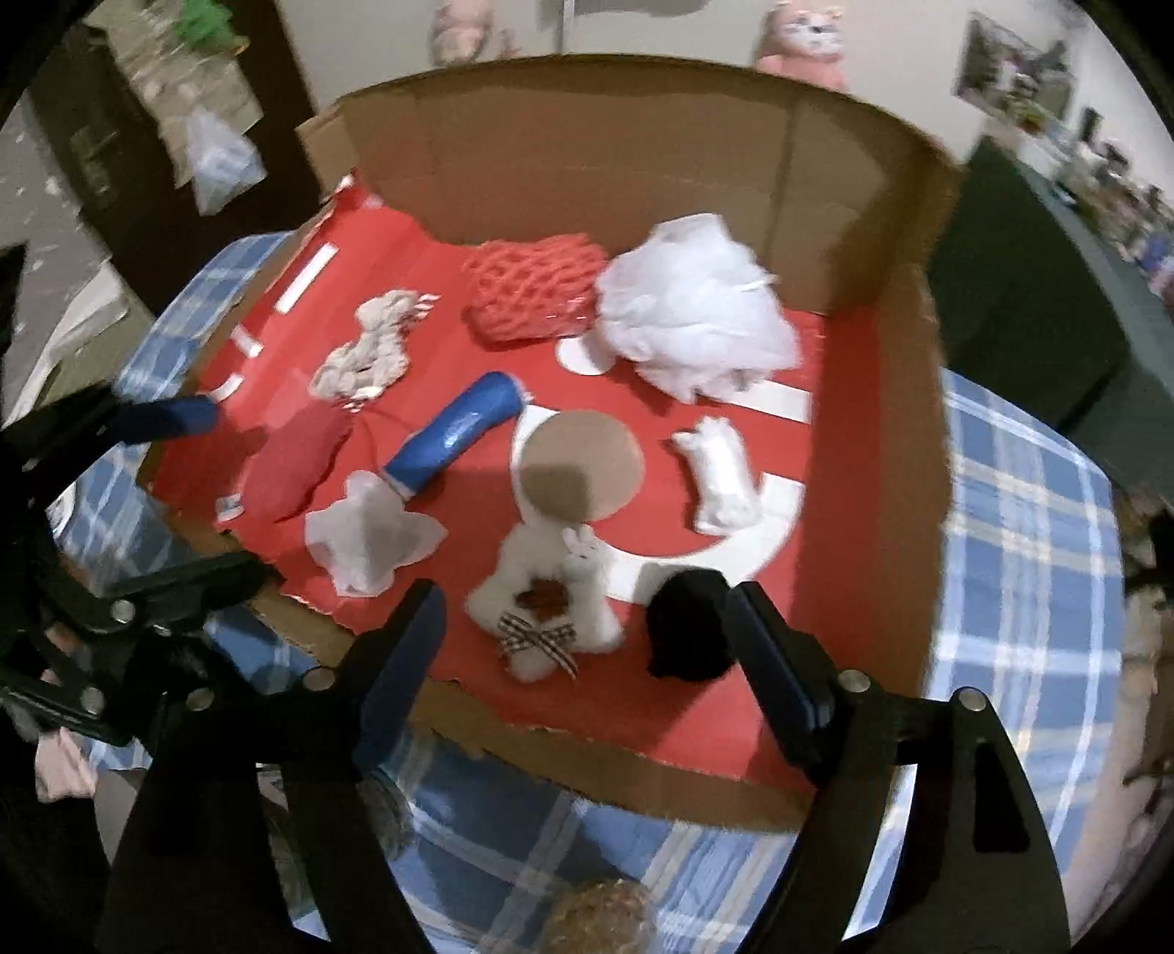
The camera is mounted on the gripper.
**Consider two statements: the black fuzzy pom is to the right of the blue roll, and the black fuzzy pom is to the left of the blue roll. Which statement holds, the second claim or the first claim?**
the first claim

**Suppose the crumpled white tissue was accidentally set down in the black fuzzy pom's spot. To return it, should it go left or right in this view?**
left

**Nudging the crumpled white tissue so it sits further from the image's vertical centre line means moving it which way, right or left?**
left

